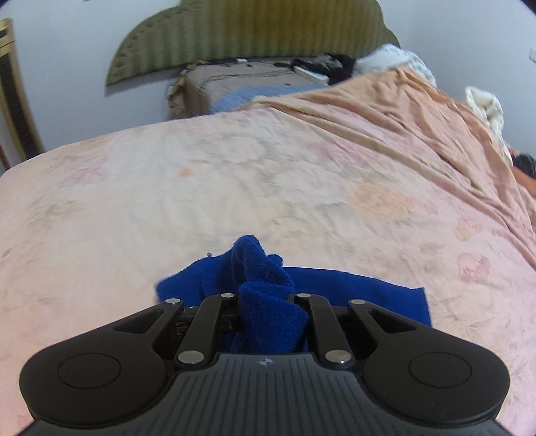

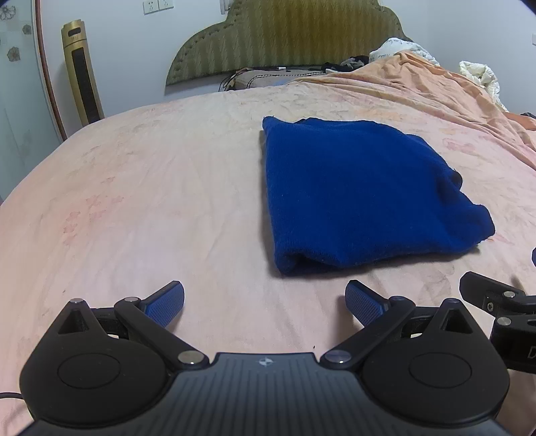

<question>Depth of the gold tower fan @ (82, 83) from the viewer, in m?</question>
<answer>0.841 m</answer>
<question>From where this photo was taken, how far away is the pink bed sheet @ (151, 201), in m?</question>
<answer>0.255 m</answer>
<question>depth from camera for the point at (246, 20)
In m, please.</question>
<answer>1.111 m</answer>
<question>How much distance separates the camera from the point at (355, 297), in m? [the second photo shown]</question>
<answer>0.121 m</answer>
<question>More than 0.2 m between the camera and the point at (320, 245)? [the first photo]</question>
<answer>yep</answer>
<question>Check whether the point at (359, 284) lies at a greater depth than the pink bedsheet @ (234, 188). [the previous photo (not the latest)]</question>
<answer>nope</answer>
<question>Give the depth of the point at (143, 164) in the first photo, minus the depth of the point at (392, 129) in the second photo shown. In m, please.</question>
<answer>0.085 m</answer>
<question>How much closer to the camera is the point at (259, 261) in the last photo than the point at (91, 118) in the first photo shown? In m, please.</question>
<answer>0.793 m</answer>
